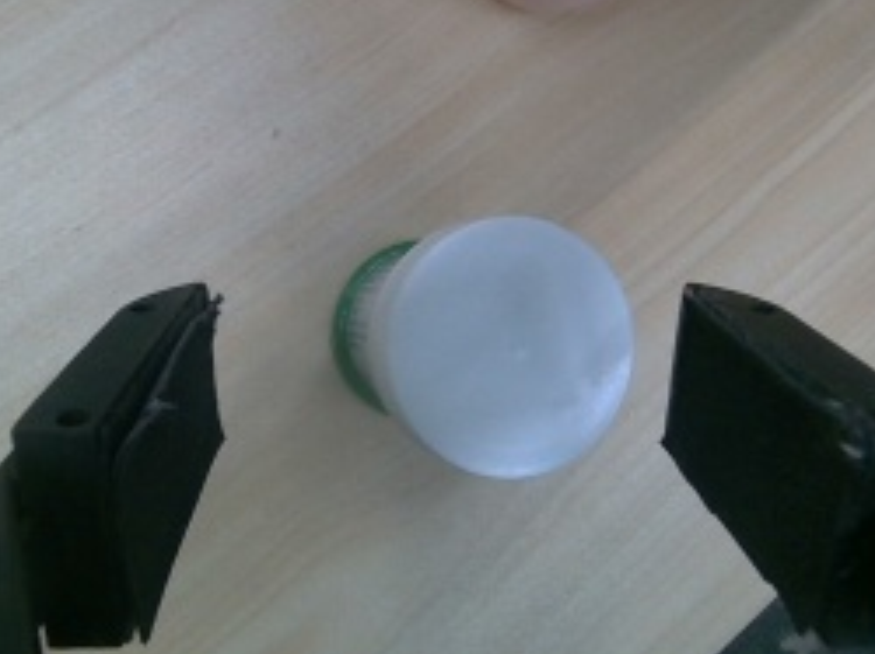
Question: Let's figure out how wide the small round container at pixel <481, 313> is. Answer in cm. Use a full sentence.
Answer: The breadth of the small round container at pixel <481, 313> is about 3.9 centimeters.

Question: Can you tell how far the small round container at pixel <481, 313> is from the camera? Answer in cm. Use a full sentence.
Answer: The small round container at pixel <481, 313> has a depth from the camera of 11.4 centimeters.

